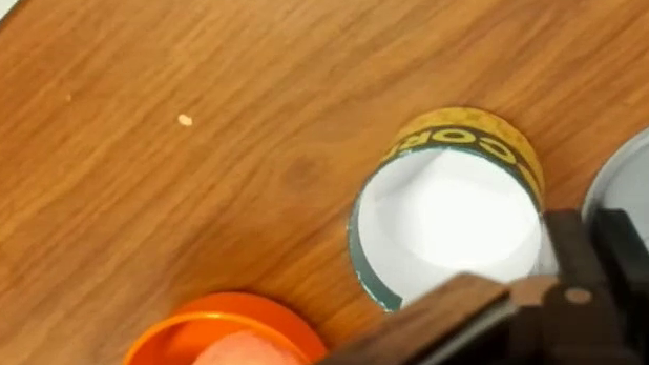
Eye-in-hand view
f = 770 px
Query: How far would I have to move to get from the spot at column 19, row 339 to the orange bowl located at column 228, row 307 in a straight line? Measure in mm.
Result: 116mm
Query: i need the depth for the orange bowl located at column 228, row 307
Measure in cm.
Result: 31.5cm
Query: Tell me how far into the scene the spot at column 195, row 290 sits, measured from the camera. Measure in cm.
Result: 34.2cm
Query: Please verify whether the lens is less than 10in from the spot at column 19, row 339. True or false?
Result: false
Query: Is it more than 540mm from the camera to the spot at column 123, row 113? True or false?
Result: false
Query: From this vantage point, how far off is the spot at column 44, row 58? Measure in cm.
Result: 32.6cm
